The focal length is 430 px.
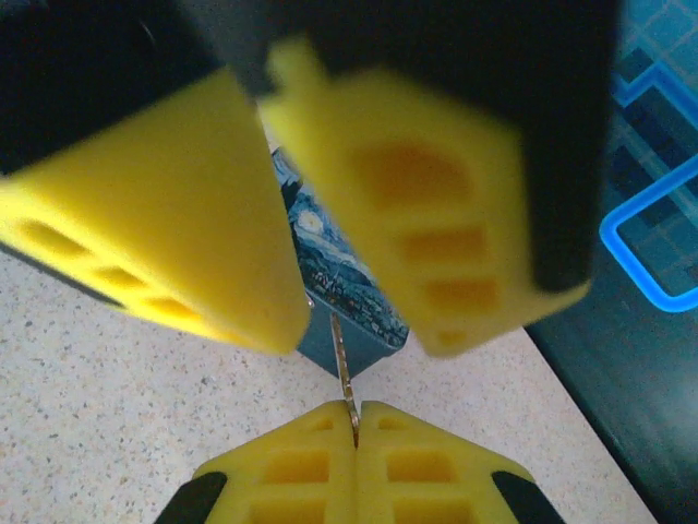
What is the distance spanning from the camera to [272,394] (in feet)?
1.083

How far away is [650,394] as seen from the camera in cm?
50.1

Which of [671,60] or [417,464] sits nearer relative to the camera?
[417,464]

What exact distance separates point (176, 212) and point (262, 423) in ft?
0.906

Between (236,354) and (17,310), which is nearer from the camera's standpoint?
(17,310)

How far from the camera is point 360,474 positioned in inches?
2.49

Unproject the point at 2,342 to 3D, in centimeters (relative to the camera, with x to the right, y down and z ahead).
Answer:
(-21.0, 4.6, 25.5)

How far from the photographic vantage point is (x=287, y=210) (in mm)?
342

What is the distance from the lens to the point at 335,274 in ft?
1.085

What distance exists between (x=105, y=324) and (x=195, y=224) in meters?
0.265

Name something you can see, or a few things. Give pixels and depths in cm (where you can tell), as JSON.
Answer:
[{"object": "dark blue swirl-painted tin", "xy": [349, 289], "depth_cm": 33.0}, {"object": "key", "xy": [341, 355]}]

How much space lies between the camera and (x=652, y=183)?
46.8cm

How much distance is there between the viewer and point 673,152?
0.451 m

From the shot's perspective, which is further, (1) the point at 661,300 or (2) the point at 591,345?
(2) the point at 591,345

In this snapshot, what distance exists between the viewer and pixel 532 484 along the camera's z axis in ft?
0.199

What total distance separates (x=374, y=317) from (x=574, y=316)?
349 millimetres

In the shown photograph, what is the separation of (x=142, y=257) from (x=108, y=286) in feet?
0.055

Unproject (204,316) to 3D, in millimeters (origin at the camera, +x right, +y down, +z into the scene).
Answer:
(-27, 9, 80)
